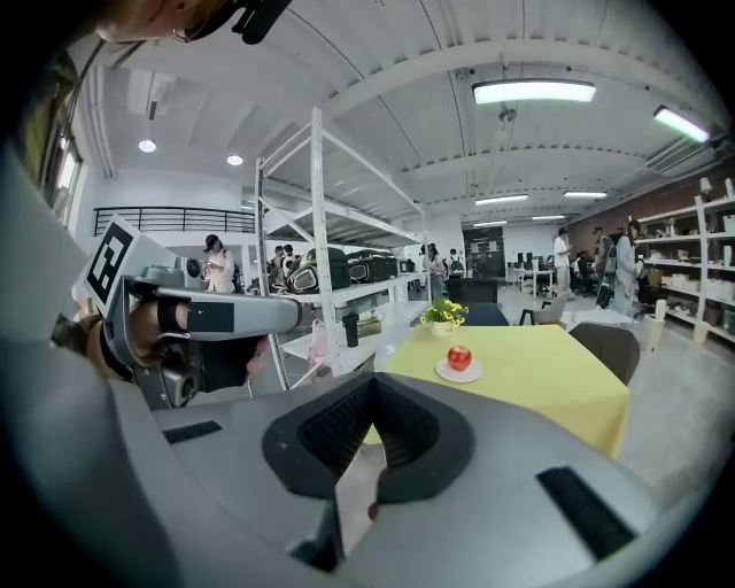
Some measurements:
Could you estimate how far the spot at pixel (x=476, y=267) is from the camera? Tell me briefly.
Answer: The camera is 5.57 m from the spot at pixel (x=476, y=267).
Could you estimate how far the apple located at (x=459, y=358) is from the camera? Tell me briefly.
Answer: The camera is 0.50 m from the apple located at (x=459, y=358).
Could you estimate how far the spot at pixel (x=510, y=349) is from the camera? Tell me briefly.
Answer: The camera is 0.58 m from the spot at pixel (x=510, y=349).
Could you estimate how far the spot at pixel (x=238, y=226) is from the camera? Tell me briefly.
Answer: The camera is 5.21 m from the spot at pixel (x=238, y=226).
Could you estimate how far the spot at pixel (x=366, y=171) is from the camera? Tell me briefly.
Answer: The camera is 1.15 m from the spot at pixel (x=366, y=171).
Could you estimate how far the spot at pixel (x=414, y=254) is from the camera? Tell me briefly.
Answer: The camera is 5.90 m from the spot at pixel (x=414, y=254).
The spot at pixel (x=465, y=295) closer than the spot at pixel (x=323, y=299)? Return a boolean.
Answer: False
